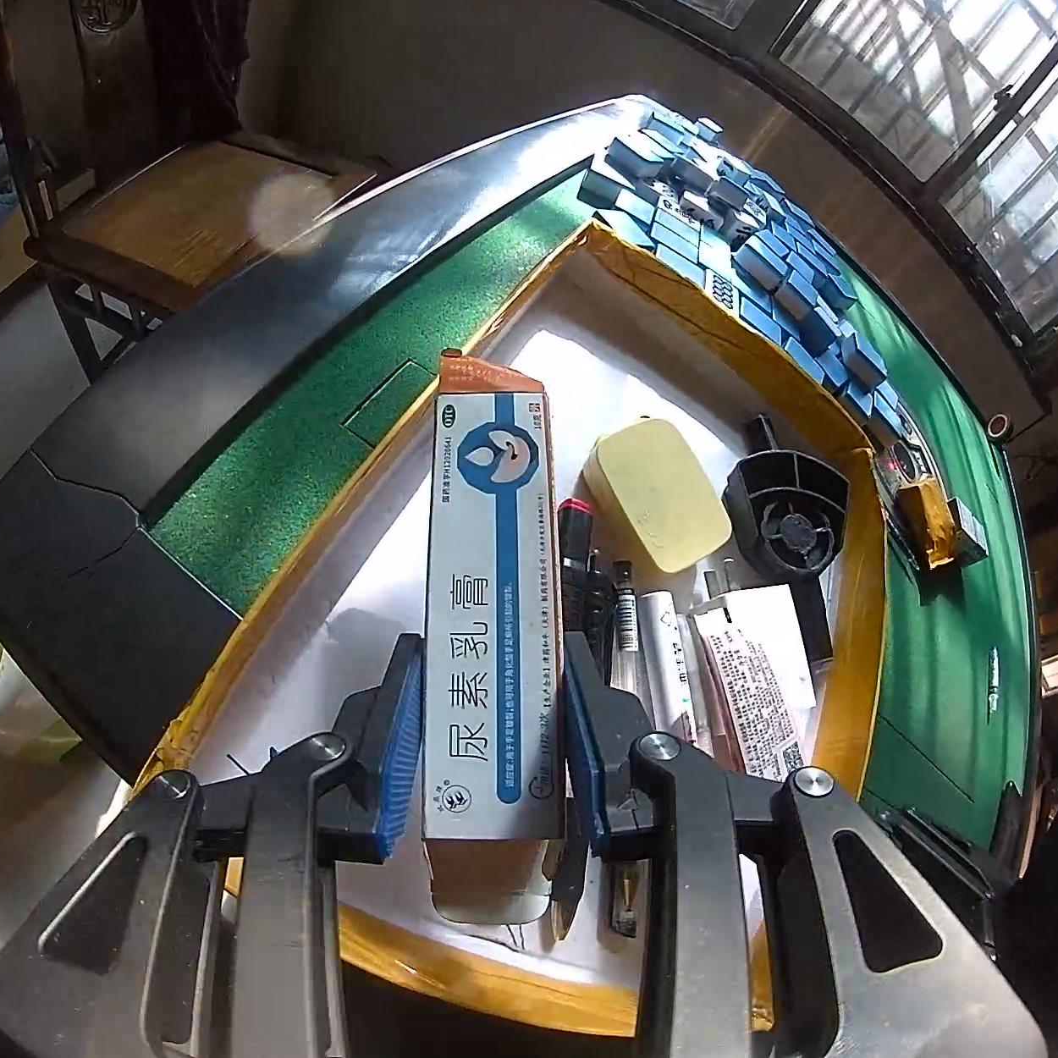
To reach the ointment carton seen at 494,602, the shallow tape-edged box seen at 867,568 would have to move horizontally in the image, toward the left.
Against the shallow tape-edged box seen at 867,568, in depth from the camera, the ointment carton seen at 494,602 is closer.
